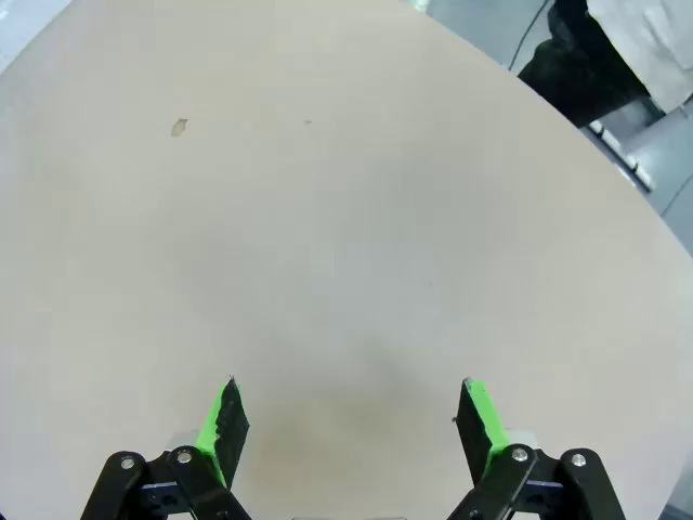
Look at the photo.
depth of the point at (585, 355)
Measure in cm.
27.6 centimeters
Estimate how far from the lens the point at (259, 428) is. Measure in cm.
23.1 centimeters
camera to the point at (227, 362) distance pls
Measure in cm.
23.6 centimeters
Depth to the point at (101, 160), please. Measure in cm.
24.3 centimeters
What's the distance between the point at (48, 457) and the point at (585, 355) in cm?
42.3 centimeters
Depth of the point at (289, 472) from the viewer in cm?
22.9 centimeters
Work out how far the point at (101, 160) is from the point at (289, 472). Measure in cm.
25.8 centimeters
